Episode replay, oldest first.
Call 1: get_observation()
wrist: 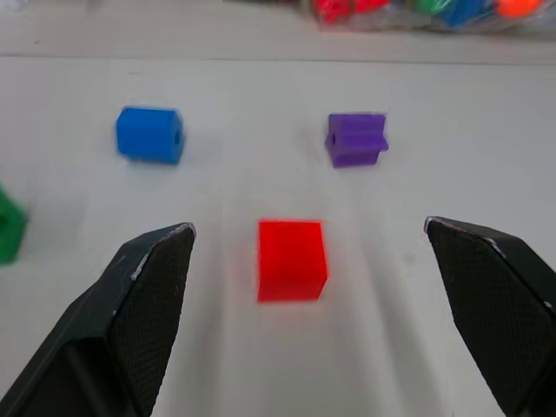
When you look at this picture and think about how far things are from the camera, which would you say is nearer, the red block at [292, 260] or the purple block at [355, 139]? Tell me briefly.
the red block
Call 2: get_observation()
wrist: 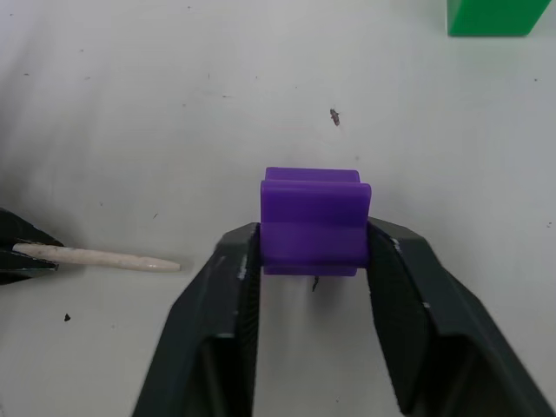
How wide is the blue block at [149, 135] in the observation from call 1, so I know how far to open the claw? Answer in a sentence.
I'd estimate 3.8 centimeters.
